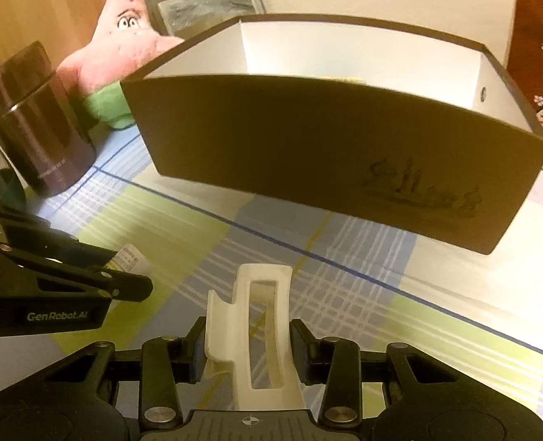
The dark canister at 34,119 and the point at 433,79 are 49.5 centimetres apart.
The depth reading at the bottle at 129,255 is 19.6 centimetres.
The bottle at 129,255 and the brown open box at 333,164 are 16.0 centimetres apart.
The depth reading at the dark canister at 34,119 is 26.5 centimetres.
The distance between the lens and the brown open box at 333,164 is 22.3 centimetres.
